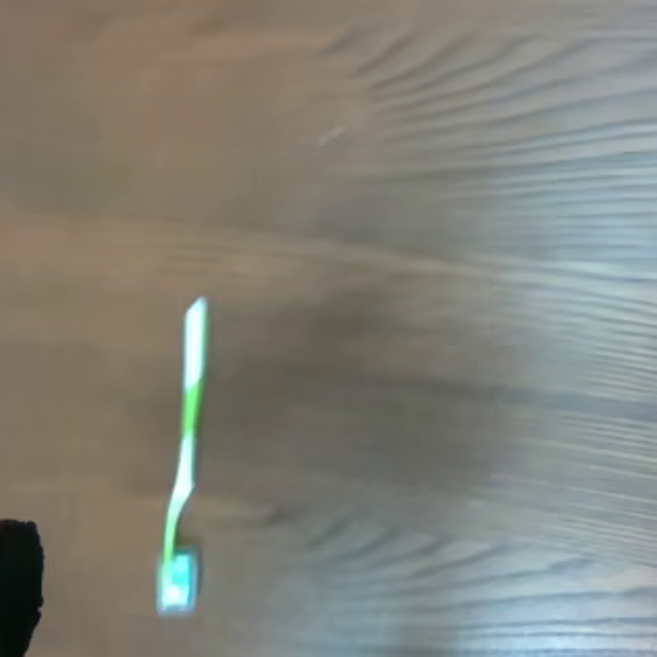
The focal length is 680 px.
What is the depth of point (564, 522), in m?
0.380
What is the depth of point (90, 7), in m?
0.408
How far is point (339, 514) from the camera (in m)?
0.401
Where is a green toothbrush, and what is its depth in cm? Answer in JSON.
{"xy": [179, 566], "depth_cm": 42.1}
